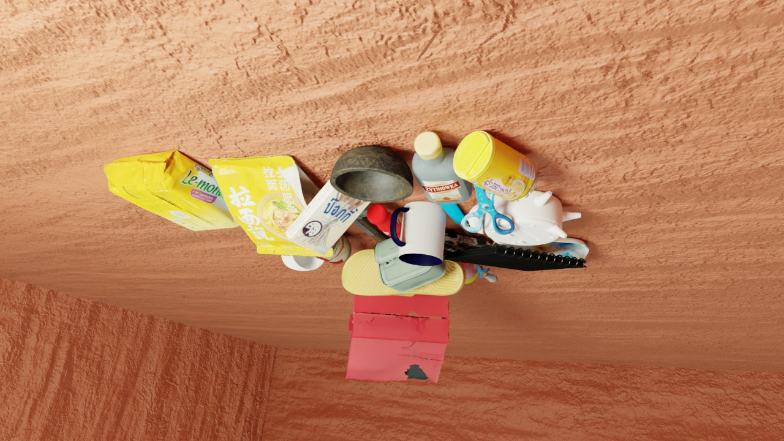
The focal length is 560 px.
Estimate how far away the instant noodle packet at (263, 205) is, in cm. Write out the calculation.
Opposite edges: (208, 160), (332, 253)
Real span ≈ 26.9 cm
Span in pixels = √((332 − 208)² + (253 − 160)²) = 155 px
Distance from the camera = focal length × real span ÷ span in pixels = 560 × 26.9 ÷ 155 = 97.2 cm
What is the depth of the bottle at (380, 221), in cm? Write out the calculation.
Opposite edges: (371, 204), (390, 235)
Real span ≈ 6.6 cm
Span in pixels = √((390 − 371)² + (235 − 204)²) = 36 px
Distance from the camera = focal length × real span ÷ span in pixels = 560 × 6.6 ÷ 36 = 102.7 cm
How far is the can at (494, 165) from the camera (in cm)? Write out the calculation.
Opposite edges: (457, 146), (535, 186)
Real span ≈ 11.7 cm
Span in pixels = √((535 − 457)² + (186 − 146)²) = 88 px
Distance from the camera = focal length × real span ÷ span in pixels = 560 × 11.7 ÷ 88 = 74.5 cm
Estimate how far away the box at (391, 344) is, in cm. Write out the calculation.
Opposite edges: (350, 339), (448, 338)
Real span ≈ 21.5 cm
Span in pixels = √((448 − 350)² + (339 − 338)²) = 98 px
Distance from the camera = focal length × real span ÷ span in pixels = 560 × 21.5 ÷ 98 = 122.9 cm
